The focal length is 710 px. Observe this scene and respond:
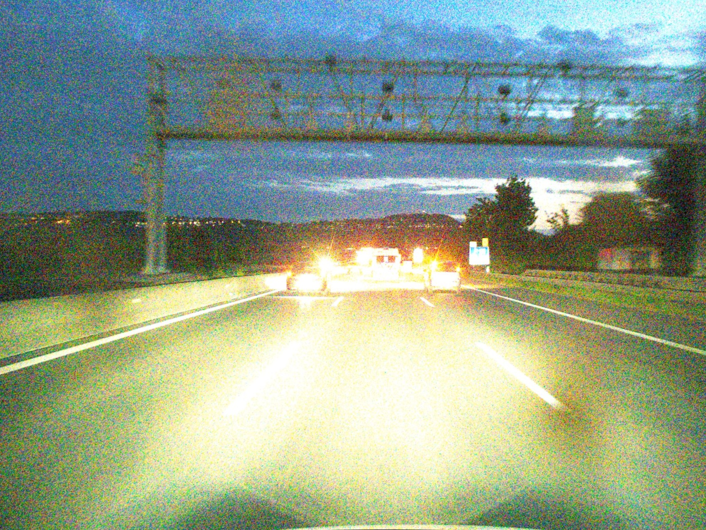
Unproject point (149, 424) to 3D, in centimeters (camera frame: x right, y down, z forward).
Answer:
(-191, 143, 682)

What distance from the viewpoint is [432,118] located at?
22318 mm

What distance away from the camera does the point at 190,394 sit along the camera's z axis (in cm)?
828

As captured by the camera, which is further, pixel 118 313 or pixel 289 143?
pixel 289 143

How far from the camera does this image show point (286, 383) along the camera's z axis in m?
9.03

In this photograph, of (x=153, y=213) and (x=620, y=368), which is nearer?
(x=620, y=368)

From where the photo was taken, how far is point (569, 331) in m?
16.6

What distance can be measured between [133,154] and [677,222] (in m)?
25.3

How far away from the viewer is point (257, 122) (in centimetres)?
2370

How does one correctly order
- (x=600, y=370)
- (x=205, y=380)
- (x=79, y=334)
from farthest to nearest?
(x=79, y=334)
(x=600, y=370)
(x=205, y=380)

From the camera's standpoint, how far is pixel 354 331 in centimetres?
1602

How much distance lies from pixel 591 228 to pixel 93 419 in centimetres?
4540

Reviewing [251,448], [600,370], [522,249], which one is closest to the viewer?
[251,448]

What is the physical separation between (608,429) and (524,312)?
1675 centimetres

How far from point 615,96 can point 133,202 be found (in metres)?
15.5

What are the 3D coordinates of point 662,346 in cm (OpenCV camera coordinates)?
(600, 150, 1357)

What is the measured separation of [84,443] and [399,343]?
826 cm

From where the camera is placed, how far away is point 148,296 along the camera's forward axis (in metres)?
18.1

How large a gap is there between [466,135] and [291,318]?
320 inches

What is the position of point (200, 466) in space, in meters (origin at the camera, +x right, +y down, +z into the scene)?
(-1.16, 1.45, 5.46)

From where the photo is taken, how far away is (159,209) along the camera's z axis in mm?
23636

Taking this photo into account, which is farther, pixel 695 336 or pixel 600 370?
pixel 695 336

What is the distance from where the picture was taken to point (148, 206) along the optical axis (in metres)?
23.2
